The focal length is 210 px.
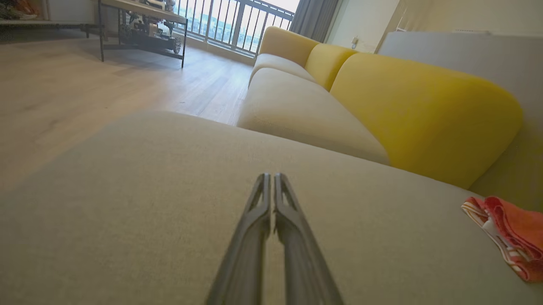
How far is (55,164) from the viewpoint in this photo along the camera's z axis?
0.249 meters

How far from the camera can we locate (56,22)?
1.635 metres

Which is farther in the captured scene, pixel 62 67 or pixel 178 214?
pixel 62 67

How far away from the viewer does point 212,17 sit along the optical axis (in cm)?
345.5

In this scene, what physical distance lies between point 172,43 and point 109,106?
6.031ft

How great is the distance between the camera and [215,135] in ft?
1.329

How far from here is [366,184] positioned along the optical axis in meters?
0.399

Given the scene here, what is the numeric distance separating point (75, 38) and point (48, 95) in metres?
1.490

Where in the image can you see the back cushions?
(424, 114)

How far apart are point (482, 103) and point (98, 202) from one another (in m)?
0.956

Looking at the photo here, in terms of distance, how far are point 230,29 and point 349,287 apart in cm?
420.1

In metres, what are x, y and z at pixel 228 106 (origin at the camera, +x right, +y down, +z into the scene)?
(-0.342, -0.446, 1.655)

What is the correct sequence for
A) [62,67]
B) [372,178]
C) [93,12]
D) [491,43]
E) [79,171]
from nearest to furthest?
[79,171] < [372,178] < [491,43] < [62,67] < [93,12]

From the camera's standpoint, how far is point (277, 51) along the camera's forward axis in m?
2.726

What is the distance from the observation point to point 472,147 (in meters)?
0.676

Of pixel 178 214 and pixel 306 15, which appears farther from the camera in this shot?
pixel 306 15

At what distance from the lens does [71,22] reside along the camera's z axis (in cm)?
179.0

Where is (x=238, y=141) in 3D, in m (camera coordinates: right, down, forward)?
(-0.064, -0.039, 0.404)
